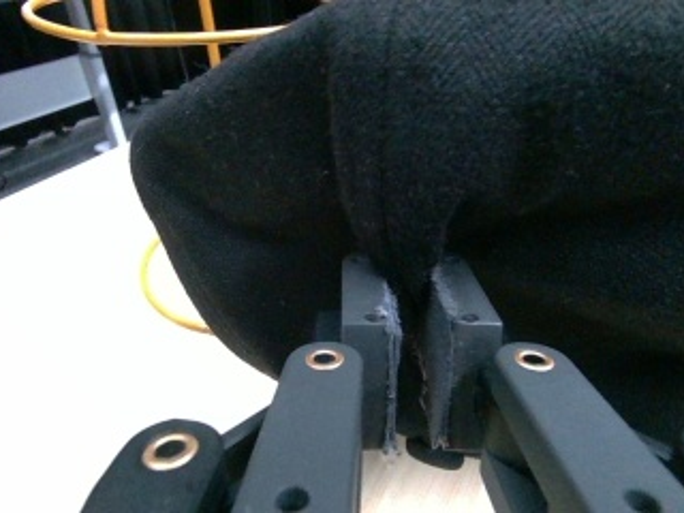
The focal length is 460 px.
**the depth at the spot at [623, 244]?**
Approximately 8.8 centimeters.

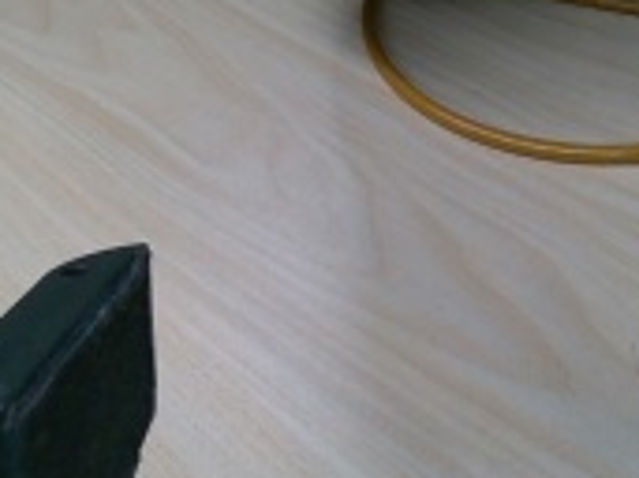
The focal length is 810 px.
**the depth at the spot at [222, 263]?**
Approximately 22.7 centimeters.

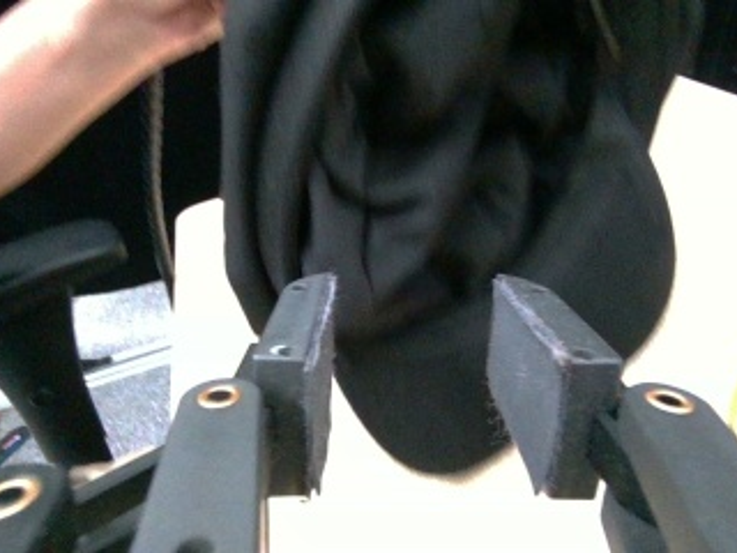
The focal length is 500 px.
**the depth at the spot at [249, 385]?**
Approximately 7.0 centimeters.

